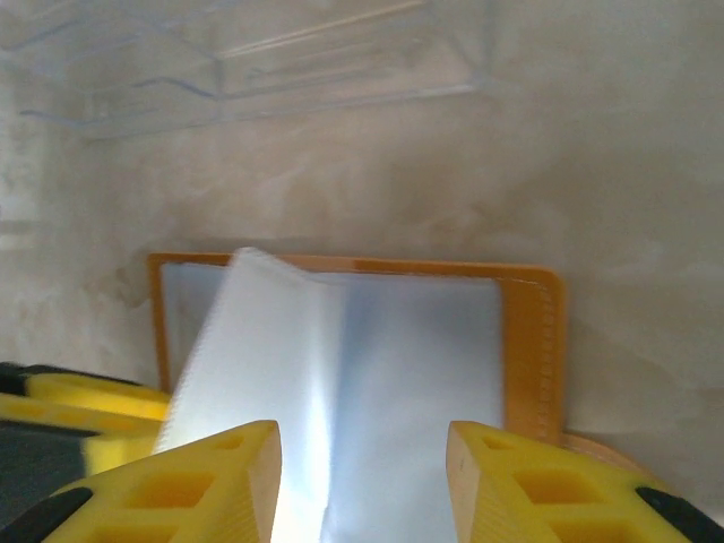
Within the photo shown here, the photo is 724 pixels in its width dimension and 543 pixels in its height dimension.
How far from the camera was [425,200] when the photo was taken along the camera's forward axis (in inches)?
4.80

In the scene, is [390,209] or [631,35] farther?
[390,209]

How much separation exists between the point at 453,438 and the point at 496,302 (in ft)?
0.127

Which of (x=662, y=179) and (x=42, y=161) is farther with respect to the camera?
(x=42, y=161)

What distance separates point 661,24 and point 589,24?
1.3 cm

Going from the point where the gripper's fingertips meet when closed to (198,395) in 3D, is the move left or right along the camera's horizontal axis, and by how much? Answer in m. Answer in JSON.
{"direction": "left", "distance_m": 0.045}

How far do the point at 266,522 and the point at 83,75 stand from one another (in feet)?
0.764

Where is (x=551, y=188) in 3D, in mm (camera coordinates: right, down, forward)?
(44, -21, 104)

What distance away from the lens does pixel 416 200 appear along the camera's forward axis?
0.123 meters

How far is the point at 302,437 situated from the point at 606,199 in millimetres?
108

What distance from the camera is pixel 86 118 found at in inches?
8.68

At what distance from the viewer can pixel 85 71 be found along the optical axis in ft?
0.710

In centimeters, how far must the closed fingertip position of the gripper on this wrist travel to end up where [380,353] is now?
3.8

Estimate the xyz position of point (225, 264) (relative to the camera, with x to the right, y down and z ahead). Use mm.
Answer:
(-52, -5, 170)

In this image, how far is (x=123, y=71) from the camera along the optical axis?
0.198m

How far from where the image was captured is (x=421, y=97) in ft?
0.392

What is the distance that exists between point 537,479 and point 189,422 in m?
0.087

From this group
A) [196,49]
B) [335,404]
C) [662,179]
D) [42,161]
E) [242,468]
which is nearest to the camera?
[242,468]

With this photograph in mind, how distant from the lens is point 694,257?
90 millimetres

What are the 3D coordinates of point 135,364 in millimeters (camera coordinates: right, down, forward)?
(-111, 43, 216)

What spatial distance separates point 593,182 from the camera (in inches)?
3.88

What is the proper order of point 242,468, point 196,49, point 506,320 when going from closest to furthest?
1. point 242,468
2. point 506,320
3. point 196,49

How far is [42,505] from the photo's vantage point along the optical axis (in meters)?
0.060

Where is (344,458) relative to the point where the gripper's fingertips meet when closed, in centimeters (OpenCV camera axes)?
(-0.6, 2.0, 4.2)

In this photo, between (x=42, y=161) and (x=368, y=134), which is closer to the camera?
(x=368, y=134)

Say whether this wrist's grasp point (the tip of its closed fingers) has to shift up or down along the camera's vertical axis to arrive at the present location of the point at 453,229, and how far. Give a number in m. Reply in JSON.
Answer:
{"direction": "up", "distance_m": 0.048}

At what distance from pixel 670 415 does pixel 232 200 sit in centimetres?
14.7
